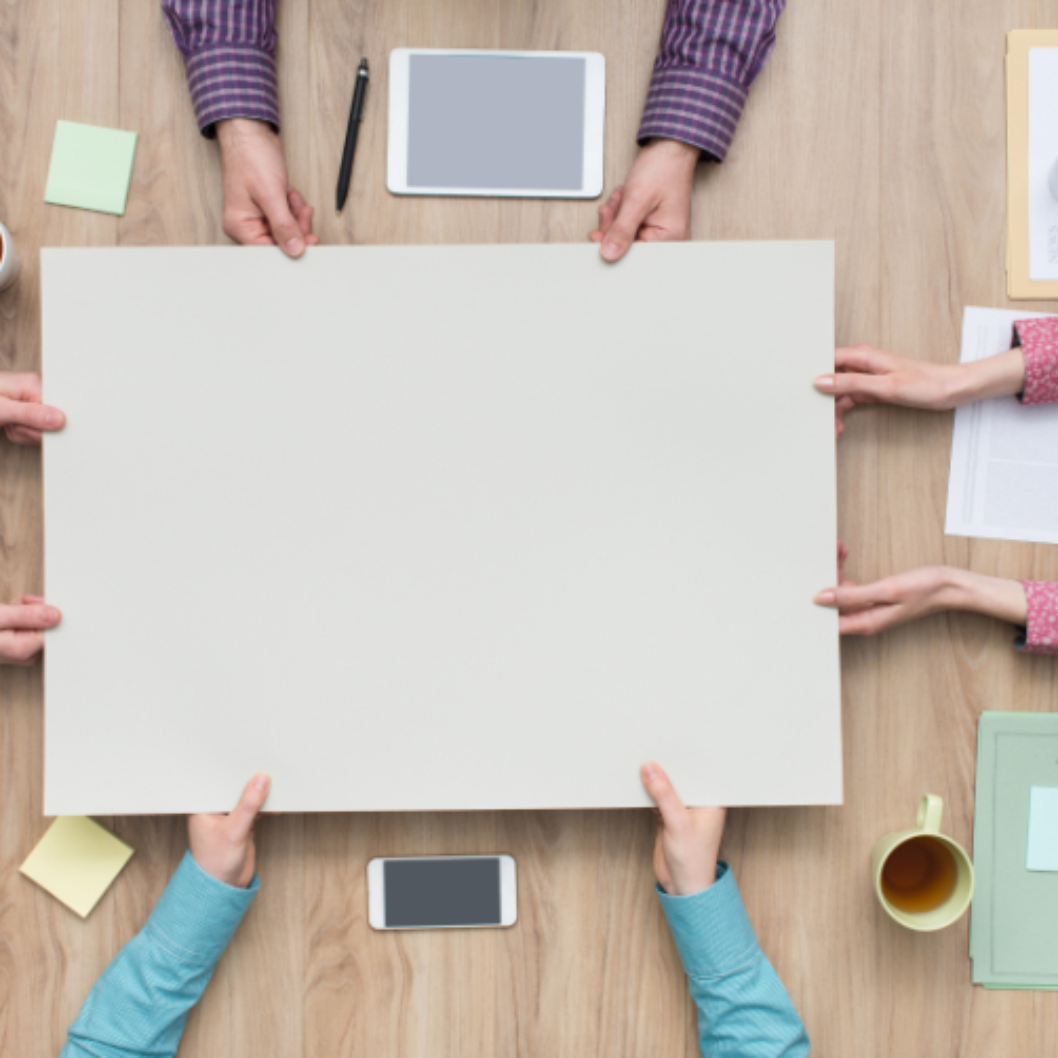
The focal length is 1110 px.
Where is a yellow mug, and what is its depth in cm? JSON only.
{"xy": [924, 873], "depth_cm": 100.3}
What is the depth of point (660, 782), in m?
0.949
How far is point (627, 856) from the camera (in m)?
1.029
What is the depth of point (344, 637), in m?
0.949
